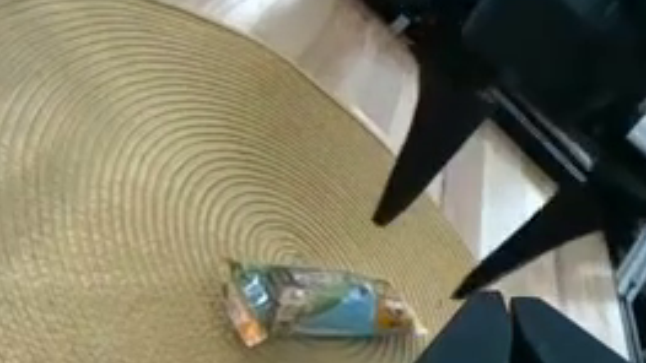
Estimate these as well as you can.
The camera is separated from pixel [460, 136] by 13.3in.
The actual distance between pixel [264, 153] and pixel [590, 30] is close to 9.5in.
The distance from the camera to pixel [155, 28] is 18.1in.
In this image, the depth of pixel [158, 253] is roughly 13.5in.
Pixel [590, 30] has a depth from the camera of 9.5in.
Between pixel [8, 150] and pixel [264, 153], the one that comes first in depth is pixel [8, 150].
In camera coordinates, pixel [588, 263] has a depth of 28.0in.
